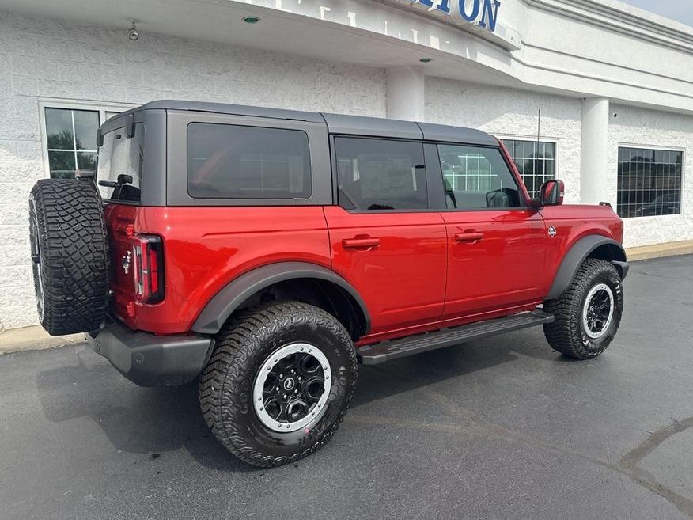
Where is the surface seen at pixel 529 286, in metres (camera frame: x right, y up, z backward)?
(1.57, -0.22, -4.42)

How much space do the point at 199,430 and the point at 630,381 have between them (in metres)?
3.51

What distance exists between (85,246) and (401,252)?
1963 mm

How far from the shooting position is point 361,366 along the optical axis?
4.85m

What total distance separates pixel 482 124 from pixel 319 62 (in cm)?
382

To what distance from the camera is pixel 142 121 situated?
115 inches

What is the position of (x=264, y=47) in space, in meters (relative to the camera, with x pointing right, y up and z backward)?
(-1.13, 2.95, -7.12)

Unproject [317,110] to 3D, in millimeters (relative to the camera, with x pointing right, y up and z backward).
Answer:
(-444, 2300, -7915)

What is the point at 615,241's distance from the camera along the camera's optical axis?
16.4ft

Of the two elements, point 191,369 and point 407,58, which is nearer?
point 191,369

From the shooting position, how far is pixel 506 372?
181 inches

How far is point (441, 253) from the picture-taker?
148 inches

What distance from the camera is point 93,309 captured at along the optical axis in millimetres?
2927

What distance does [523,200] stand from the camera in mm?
4417

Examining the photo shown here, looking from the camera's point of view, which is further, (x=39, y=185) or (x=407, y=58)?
(x=407, y=58)

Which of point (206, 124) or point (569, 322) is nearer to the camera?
point (206, 124)

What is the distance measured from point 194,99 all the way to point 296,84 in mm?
1580

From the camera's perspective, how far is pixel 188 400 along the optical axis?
4.01 m

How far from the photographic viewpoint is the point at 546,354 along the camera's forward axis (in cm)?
509

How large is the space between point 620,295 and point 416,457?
300 centimetres

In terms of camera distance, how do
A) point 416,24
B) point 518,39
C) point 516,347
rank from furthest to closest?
point 518,39, point 416,24, point 516,347

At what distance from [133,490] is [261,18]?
5.18 m

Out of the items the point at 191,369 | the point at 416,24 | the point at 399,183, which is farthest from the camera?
the point at 416,24
